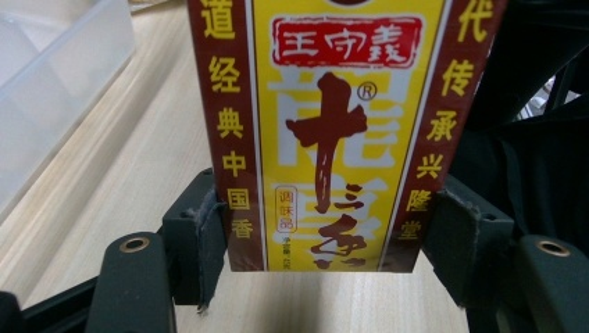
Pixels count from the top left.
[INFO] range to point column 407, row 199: 78 mm
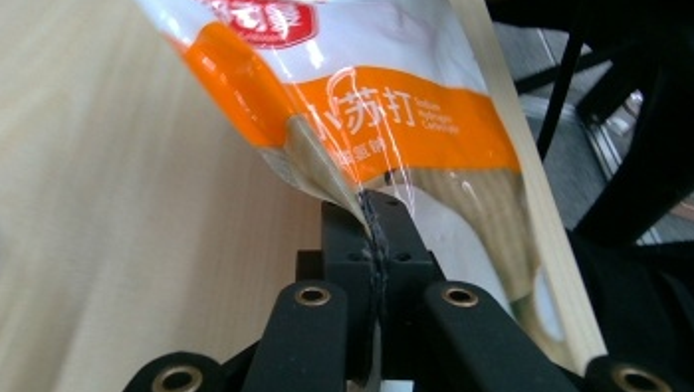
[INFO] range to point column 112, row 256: 152 mm
